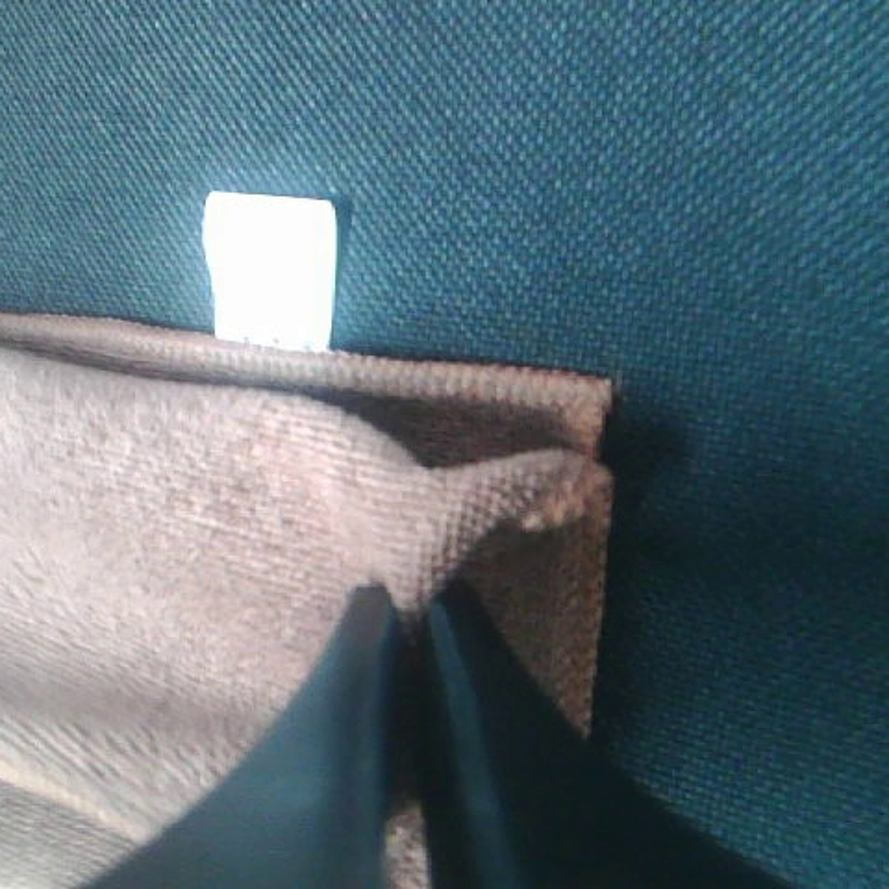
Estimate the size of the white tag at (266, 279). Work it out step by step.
True size: about 2.3 cm
Opposite edges: (262, 343), (273, 197)
Apparent size = sqrt((273 - 262)^2 + (343 - 197)^2) = 146 px
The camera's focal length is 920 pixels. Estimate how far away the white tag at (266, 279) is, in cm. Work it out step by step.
Depth = focal length * true size / apparent size = 920 * 2.3 / 146 = 14.5 cm
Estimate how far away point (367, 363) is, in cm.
14.2
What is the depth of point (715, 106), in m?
0.119
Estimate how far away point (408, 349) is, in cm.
14.1
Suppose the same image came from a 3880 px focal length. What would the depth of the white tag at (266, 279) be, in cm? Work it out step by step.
Depth = focal length * true size / apparent size = 3880 * 2.3 / 146 = 61.1 cm
